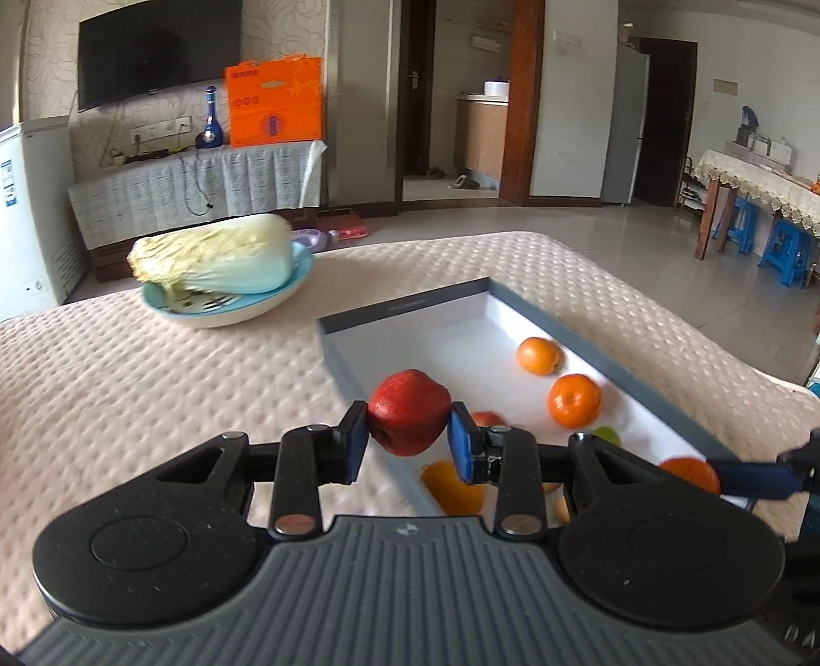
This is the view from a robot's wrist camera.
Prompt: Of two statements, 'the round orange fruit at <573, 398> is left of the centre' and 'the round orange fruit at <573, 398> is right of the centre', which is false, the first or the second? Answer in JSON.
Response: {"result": "the first"}

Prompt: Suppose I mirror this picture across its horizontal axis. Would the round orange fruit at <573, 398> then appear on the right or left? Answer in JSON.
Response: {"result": "right"}

